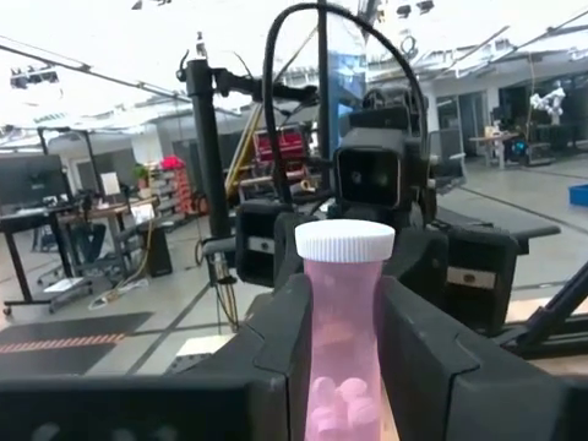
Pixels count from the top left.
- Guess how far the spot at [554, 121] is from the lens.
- 16.6 feet.
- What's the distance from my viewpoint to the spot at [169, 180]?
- 16.1 feet.
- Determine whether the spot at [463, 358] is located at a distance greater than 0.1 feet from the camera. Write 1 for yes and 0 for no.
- 1
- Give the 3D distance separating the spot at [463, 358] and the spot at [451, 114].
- 18.3 feet.
